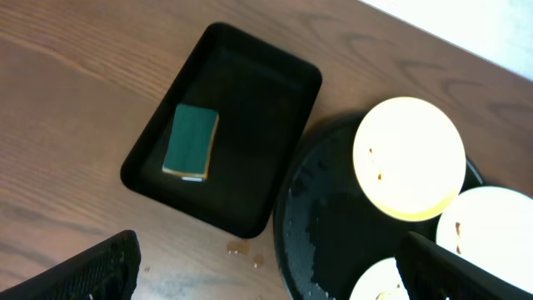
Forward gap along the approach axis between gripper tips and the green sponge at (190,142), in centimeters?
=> 24.4
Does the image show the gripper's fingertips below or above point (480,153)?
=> below
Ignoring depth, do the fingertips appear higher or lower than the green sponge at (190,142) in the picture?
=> lower
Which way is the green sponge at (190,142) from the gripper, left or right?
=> left
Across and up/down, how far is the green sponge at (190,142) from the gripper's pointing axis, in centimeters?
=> left by 10.1; down by 7.1
